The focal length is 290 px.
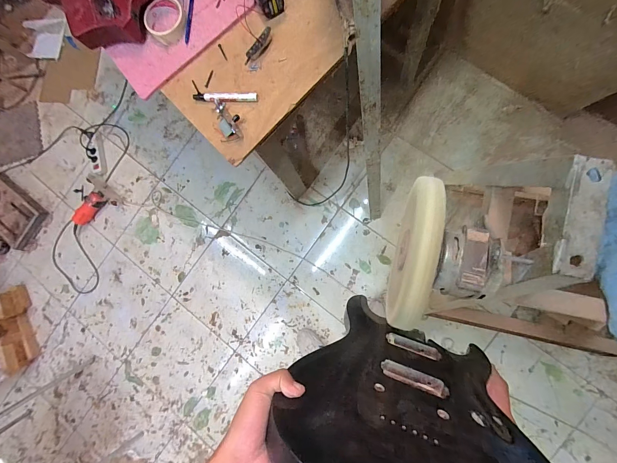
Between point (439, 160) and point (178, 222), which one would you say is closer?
point (439, 160)

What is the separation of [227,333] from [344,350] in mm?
965

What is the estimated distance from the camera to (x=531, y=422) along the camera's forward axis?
1.088 meters

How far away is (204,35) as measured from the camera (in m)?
0.634

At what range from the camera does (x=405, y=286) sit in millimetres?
419

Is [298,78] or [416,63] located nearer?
[298,78]

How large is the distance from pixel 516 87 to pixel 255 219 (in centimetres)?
121.6

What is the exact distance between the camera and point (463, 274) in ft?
1.505

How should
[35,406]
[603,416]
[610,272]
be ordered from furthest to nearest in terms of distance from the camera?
[35,406] → [603,416] → [610,272]

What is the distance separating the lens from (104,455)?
1.304 m

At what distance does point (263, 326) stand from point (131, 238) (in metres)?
0.772

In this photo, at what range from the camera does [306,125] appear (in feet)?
4.277

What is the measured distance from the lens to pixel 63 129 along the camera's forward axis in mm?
1464

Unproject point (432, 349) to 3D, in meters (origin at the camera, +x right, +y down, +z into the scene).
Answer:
(0.206, 0.195, 0.478)

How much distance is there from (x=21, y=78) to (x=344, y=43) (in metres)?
1.846

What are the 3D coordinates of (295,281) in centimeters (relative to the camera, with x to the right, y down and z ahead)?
(-5.9, 22.3, 128.0)

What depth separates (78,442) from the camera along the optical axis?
133.9 centimetres

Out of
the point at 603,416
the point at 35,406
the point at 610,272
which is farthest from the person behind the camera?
the point at 35,406

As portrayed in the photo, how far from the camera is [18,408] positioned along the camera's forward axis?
1.346 metres

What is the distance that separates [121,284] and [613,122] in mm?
2198

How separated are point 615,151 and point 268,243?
141.4 cm

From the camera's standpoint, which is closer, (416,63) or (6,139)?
(416,63)

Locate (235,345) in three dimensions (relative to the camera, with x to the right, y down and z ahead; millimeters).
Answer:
(-325, 506, 1288)
